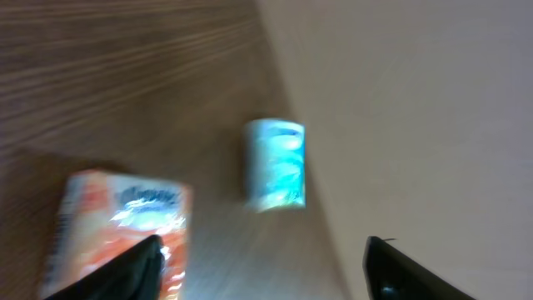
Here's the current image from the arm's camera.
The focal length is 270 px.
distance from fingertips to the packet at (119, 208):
0.07 meters
